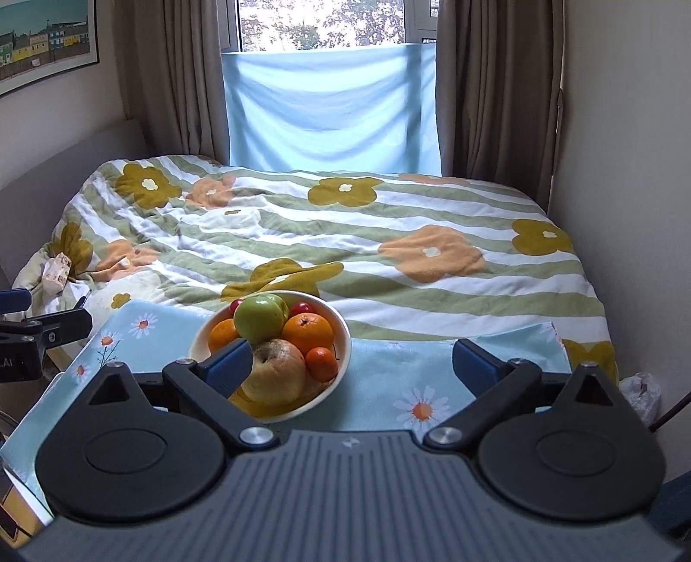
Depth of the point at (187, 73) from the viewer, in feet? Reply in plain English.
Maybe 4 ft.
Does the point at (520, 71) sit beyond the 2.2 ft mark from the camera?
Yes
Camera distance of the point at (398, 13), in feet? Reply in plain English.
Roughly 4 ft from the viewpoint.
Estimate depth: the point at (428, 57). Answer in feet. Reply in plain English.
About 4 ft.
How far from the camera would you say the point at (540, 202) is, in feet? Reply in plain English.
The depth is 4 ft.
